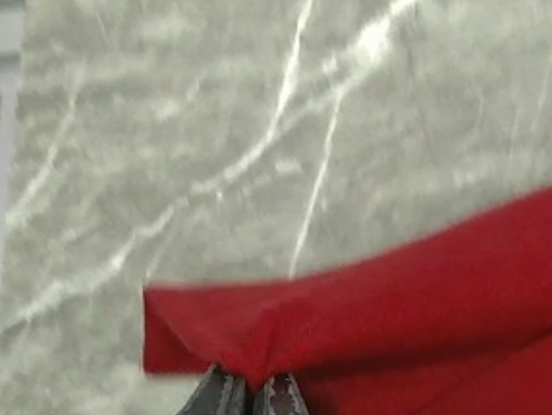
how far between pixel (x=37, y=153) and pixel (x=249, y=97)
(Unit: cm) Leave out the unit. 8.0
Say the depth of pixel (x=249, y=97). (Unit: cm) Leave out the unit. 27.2
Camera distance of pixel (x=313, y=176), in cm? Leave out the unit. 25.6
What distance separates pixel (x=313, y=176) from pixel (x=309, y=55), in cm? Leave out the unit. 4.7
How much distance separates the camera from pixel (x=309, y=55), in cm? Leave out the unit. 27.5
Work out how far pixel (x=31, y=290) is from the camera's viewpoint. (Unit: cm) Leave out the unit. 25.8
